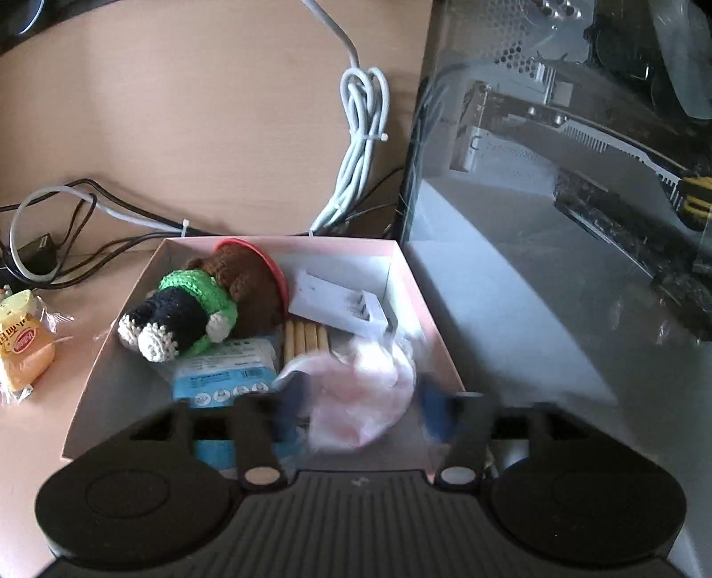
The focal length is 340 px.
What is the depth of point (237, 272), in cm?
20.4
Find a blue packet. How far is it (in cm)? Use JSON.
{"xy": [225, 371], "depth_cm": 17.0}
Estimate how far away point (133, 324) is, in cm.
15.6
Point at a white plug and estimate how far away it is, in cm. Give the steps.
Pixel: (341, 307)
Edges: (292, 290), (388, 322)
Size in the image = √((388 - 292)² + (322 - 290)²) = 101 px
Real size ≈ 7.5 cm
Depth = focal length · real size / size in the image = 340 · 7.5 / 101 = 25.2 cm
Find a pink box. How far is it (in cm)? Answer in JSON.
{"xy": [403, 278], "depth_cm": 25.3}
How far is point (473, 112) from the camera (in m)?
0.214
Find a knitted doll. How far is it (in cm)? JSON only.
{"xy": [187, 309], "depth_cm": 16.9}
